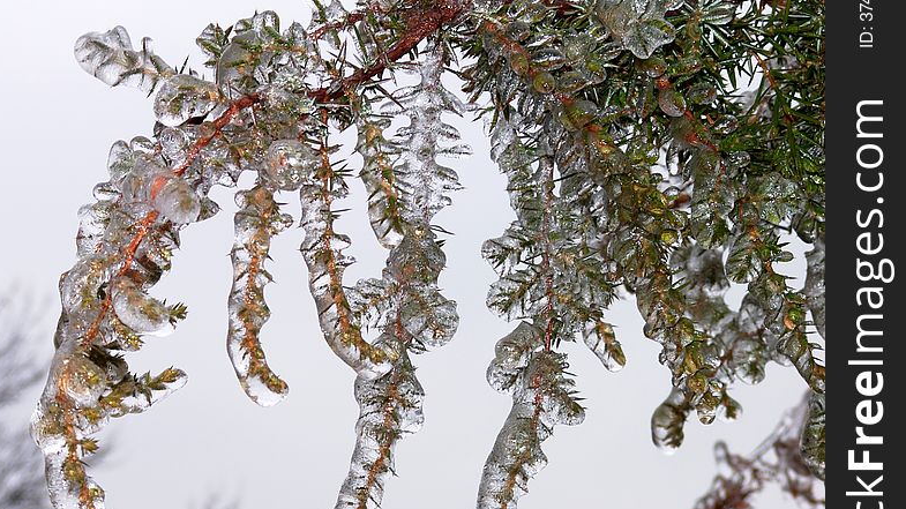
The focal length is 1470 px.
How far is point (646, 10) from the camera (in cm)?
46.8
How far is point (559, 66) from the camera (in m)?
0.470
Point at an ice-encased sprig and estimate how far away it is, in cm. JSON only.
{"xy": [119, 300], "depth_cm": 42.7}
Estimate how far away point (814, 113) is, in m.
0.533
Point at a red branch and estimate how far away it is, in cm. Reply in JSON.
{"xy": [401, 47], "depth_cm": 49.0}
